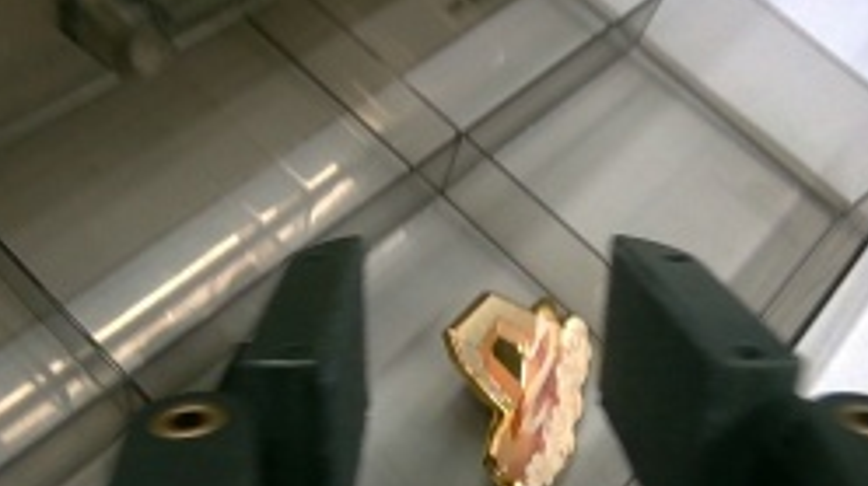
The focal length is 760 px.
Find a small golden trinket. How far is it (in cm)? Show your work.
Position in the image: (519, 347)
Edges: (504, 300), (559, 469)
Apparent span = √((559 - 504)² + (469 - 300)²) = 178 px
True span ≈ 3.0 cm
Distance from the camera = focal length · true span / apparent span = 760 · 3.0 / 178 = 12.8 cm
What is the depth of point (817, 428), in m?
0.072
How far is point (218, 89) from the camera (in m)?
0.154
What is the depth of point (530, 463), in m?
0.125
